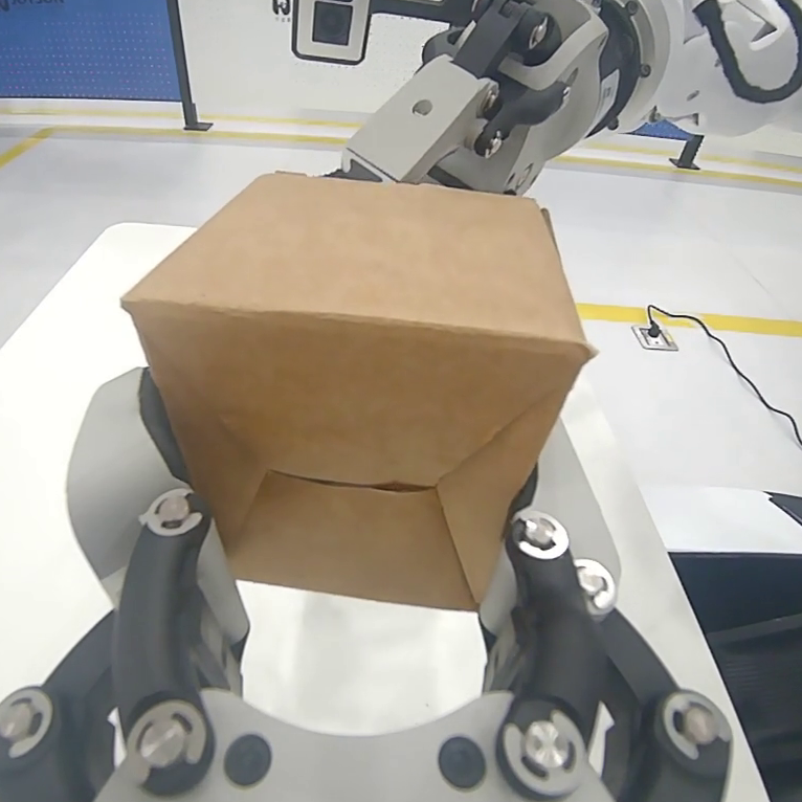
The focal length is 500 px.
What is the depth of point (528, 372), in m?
0.084
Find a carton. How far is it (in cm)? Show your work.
Position in the image: (348, 350)
Edges: (146, 358), (558, 414)
Size in pixels = sqrt((558 - 146)^2 + (414 - 358)^2) = 416 px
Physical size ≈ 7.5 cm
Distance = focal length * physical size / size in pixels = 500 * 7.5 / 416 = 9.0 cm
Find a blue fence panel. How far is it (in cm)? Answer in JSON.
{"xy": [25, 2], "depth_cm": 244.8}
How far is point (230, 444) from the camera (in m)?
0.103
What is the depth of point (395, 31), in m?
2.497
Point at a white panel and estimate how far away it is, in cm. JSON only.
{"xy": [232, 56], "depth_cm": 262.6}
